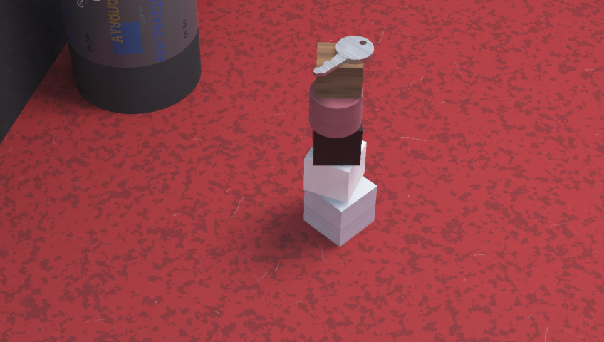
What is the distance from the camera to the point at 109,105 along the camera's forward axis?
0.736m

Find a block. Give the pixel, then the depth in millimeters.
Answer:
(338, 78), 578 millimeters

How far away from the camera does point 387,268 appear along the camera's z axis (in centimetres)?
64.5

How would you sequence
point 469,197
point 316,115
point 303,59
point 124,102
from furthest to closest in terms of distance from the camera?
point 303,59 > point 124,102 > point 469,197 > point 316,115

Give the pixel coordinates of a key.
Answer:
(347, 54)

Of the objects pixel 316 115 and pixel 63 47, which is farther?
pixel 63 47

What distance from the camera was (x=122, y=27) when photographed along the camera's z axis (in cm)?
68.7

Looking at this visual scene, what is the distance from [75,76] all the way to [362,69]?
255 millimetres

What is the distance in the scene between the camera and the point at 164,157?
2.325 ft

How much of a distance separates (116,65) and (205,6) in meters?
0.137

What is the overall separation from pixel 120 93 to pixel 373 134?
0.554 ft

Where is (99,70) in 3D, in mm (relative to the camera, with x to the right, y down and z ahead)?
(-132, -65, 717)

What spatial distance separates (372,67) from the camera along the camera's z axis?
77.7 cm

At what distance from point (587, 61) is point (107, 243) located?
0.364m

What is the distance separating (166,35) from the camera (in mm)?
703

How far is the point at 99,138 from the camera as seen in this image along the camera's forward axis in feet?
2.365

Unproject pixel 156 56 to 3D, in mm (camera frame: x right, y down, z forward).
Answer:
(-94, -74, 710)

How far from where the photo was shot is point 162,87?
730 mm

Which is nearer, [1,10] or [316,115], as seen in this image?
[316,115]
